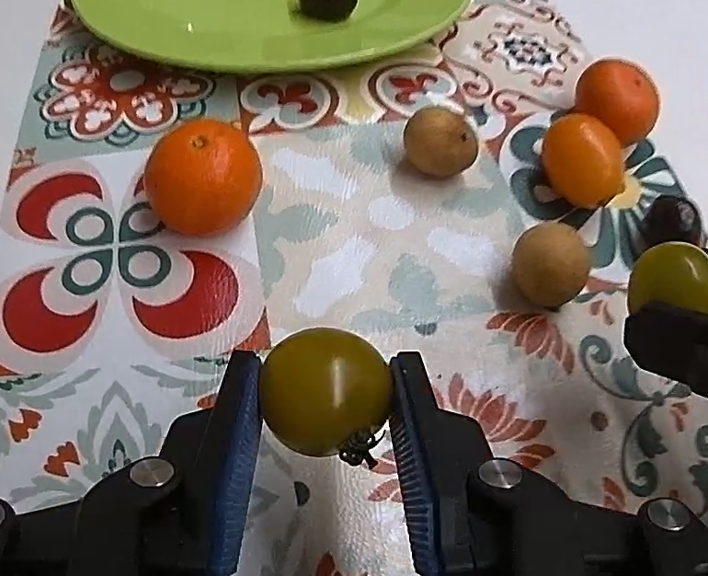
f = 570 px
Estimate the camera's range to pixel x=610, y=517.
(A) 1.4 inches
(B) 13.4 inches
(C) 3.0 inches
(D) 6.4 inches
(C) 3.0 inches
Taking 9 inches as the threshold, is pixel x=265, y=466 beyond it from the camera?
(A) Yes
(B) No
(B) No
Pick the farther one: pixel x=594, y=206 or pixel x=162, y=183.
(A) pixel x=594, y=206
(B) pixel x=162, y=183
(A) pixel x=594, y=206
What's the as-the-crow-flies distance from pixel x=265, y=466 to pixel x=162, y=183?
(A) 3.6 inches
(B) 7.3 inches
(A) 3.6 inches
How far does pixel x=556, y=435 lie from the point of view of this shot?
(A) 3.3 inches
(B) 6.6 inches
(B) 6.6 inches
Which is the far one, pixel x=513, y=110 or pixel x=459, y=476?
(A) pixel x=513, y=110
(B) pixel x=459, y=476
(A) pixel x=513, y=110
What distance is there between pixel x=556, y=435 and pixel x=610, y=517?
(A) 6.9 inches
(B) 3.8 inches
(B) 3.8 inches
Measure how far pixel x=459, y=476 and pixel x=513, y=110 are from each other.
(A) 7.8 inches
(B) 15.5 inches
(A) 7.8 inches
